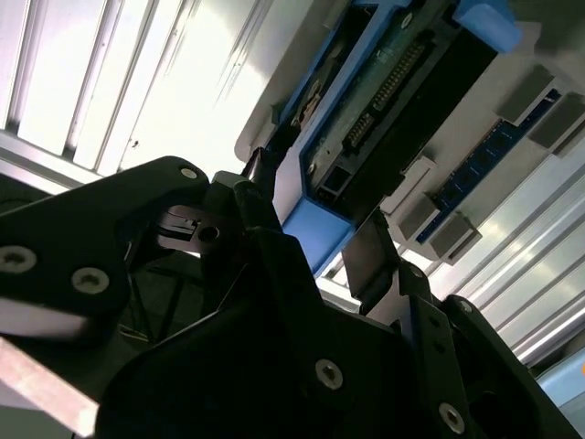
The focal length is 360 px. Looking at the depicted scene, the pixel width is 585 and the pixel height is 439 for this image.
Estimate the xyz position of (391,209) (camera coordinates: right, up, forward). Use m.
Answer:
(0.080, 0.006, 0.288)

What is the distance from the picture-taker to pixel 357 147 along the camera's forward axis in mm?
114

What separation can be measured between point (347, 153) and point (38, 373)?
9.3 cm

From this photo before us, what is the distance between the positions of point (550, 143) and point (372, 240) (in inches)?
7.82

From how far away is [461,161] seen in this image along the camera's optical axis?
27.7cm

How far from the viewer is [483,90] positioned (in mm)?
249

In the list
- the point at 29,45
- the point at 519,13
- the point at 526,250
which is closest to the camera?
the point at 519,13

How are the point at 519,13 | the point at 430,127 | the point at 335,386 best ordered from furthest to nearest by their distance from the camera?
the point at 519,13 > the point at 430,127 > the point at 335,386

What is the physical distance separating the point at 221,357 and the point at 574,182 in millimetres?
344

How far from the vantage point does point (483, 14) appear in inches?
3.44

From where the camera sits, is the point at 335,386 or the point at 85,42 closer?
the point at 335,386

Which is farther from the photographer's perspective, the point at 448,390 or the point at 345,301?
the point at 345,301

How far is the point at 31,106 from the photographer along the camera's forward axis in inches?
9.98

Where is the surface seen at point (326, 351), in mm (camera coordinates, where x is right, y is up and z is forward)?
(7, -25, 67)

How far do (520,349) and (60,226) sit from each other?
47.3 centimetres

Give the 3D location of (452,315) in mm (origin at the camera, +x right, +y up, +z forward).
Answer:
(51, -30, 113)

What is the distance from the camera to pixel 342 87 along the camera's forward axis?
13.8 cm

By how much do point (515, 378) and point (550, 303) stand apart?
349 mm

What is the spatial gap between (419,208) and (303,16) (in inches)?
6.51

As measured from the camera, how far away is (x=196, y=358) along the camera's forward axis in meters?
0.064

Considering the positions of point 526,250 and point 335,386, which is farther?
point 526,250

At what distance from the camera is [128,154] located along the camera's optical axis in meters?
0.276

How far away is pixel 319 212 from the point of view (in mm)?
120
